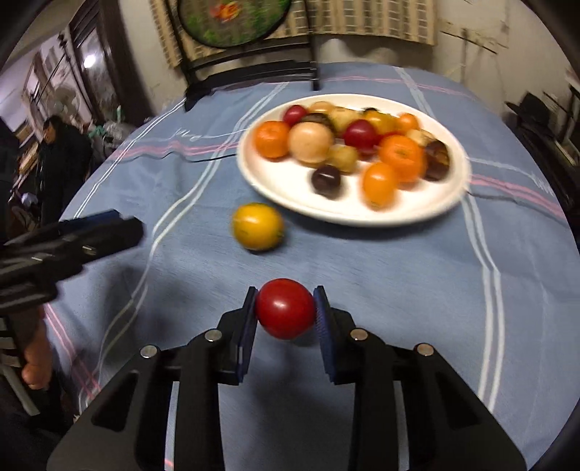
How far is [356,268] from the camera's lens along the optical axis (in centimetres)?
15.7

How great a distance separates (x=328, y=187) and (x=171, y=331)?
0.18 m

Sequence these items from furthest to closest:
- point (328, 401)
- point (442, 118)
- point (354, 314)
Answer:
point (442, 118)
point (354, 314)
point (328, 401)

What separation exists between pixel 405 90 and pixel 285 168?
1.138 ft

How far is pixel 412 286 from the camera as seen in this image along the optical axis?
140mm

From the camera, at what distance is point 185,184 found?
26.0 centimetres

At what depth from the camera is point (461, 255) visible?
14.3cm

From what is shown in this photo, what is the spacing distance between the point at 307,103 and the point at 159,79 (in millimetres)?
1521

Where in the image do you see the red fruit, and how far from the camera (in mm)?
[285,308], 100 mm

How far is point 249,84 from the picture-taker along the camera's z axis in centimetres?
49.4

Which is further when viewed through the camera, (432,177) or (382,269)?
(432,177)

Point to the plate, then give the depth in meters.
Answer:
(290, 188), 0.213 meters

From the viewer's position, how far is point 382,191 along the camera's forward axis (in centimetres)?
16.4

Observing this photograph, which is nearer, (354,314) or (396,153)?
(354,314)

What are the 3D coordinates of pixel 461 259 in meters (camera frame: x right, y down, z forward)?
(0.143, 0.019, 0.141)

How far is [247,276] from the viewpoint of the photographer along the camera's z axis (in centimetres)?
17.0

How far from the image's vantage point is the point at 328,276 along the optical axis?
15.7 cm

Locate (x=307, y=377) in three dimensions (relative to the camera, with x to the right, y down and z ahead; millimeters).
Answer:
(13, 88, 119)

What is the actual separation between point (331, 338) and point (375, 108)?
0.32 m
